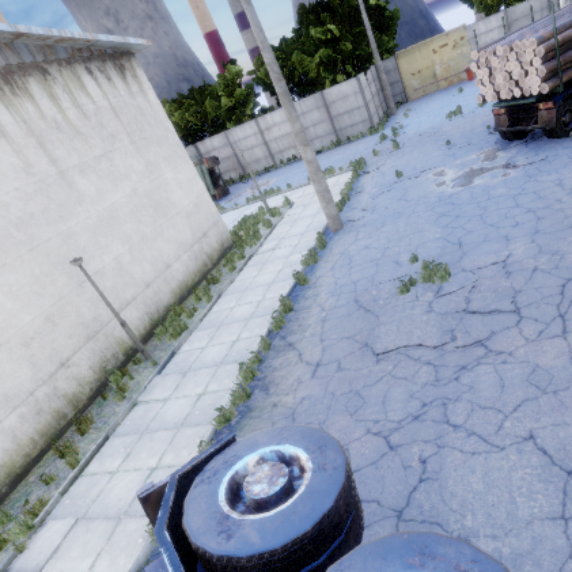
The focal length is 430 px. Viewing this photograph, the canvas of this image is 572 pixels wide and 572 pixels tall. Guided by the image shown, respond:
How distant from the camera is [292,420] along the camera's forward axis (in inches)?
312

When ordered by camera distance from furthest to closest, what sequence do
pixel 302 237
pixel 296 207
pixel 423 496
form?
pixel 296 207, pixel 302 237, pixel 423 496

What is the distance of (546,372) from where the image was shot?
6.18 metres

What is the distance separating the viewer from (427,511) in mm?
5202

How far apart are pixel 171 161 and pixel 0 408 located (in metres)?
10.6

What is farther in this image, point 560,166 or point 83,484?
point 560,166

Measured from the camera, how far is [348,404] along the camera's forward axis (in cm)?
763

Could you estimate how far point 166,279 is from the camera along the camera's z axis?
15.8 metres

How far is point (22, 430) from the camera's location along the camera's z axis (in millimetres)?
10591

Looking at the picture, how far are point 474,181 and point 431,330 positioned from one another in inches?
336

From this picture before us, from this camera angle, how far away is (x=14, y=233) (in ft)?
38.3

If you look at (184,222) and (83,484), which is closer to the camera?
(83,484)

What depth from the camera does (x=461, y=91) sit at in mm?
31261

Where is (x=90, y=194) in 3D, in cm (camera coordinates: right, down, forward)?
(-562, -263, 1392)

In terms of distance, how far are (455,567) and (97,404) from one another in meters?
11.6

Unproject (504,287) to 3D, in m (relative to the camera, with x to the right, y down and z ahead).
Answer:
(4.56, 0.03, 8.49)

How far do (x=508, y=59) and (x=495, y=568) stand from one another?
54.1ft

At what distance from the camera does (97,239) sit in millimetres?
13717

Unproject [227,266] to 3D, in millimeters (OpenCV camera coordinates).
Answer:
(-2065, -674, 16884)

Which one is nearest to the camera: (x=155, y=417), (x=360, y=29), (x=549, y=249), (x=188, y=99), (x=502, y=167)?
(x=549, y=249)

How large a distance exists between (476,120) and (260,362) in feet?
62.5

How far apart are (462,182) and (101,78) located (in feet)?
41.2

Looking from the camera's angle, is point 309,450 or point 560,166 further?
point 560,166
